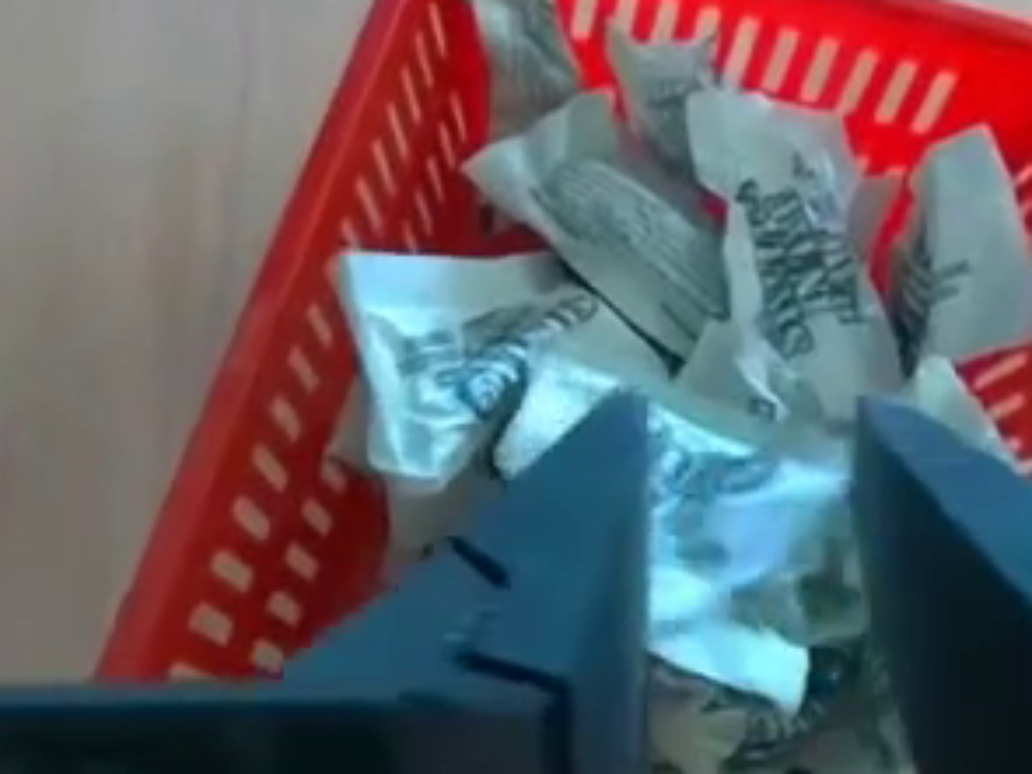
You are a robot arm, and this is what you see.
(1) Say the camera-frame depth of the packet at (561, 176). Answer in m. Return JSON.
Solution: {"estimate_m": 0.183}
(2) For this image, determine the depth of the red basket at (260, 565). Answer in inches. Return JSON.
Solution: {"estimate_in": 5.8}
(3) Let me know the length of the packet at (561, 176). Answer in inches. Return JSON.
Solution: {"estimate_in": 1.7}
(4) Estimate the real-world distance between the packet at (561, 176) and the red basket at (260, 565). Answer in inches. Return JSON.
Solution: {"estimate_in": 2.9}
